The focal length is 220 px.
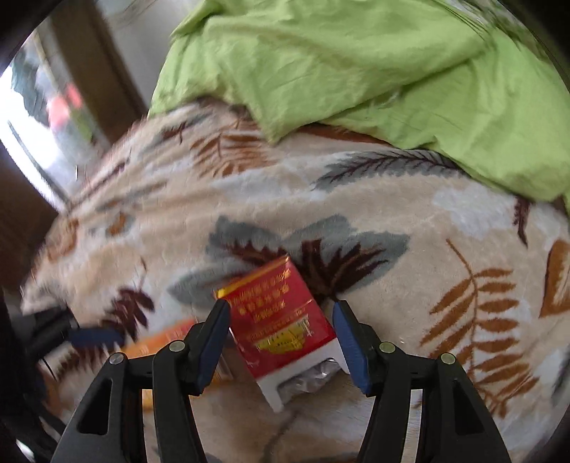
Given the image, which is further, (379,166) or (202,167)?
(202,167)

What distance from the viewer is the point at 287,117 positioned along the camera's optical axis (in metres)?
0.219

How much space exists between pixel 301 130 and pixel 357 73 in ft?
0.351

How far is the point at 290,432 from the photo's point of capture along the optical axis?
10.0 centimetres

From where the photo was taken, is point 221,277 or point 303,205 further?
point 303,205

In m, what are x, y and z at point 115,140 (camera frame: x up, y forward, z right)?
(0.449, 0.648, -0.705)

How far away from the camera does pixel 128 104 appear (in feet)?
2.038

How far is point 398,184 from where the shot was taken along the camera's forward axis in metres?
0.184

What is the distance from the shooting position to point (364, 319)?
132mm

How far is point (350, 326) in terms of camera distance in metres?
0.091

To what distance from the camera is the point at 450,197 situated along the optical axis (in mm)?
166

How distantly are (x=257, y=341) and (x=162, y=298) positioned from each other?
101mm

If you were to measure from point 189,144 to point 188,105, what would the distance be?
0.177 m

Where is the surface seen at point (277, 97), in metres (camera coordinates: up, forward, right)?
(0.166, 0.205, -0.004)

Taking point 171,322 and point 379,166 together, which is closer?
point 171,322

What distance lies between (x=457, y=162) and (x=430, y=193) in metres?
0.079

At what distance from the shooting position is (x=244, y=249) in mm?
175
